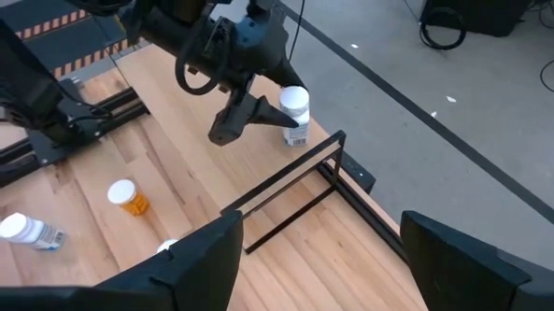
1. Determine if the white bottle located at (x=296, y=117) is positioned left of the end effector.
yep
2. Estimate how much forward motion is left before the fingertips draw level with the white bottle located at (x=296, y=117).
About 31.1 centimeters, forward only.
